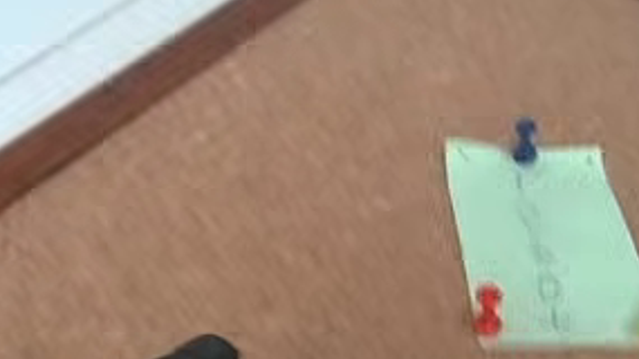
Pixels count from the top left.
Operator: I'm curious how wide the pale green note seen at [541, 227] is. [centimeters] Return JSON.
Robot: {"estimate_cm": 5.1}
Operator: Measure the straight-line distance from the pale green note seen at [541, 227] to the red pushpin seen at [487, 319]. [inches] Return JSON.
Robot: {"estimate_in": 1.7}
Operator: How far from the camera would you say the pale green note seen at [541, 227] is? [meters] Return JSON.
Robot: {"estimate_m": 0.256}
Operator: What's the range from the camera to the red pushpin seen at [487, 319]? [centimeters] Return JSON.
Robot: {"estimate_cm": 22.7}
